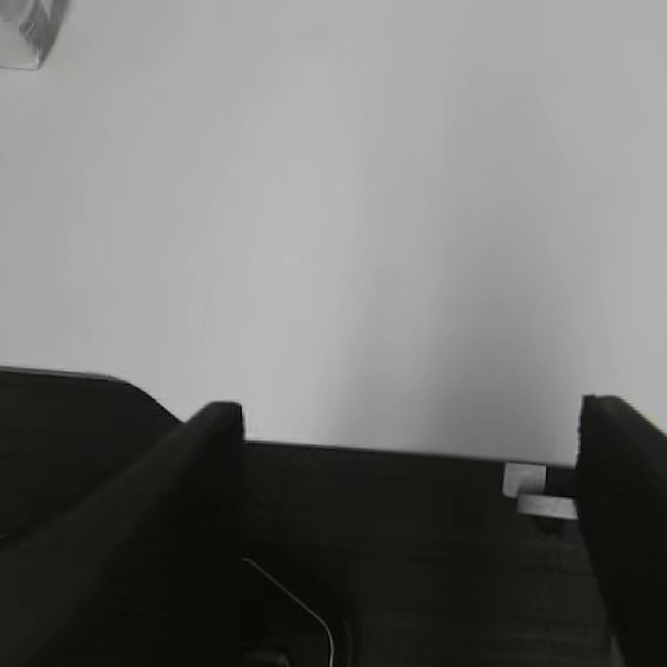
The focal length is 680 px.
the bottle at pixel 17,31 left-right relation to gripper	Left
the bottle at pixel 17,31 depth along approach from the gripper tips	261 millimetres
